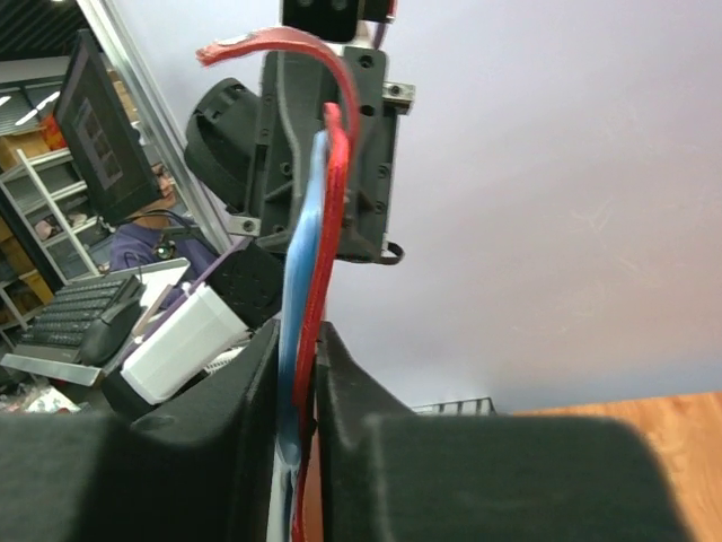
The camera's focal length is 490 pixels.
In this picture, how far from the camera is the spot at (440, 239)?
approximately 67.0 cm

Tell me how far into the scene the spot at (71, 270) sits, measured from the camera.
approximately 390.9 cm

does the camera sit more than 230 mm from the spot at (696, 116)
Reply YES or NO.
YES

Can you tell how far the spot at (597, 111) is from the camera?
approximately 55.7 cm

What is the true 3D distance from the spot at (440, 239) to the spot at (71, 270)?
approximately 413.3 cm

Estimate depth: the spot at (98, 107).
approximately 57.6 cm

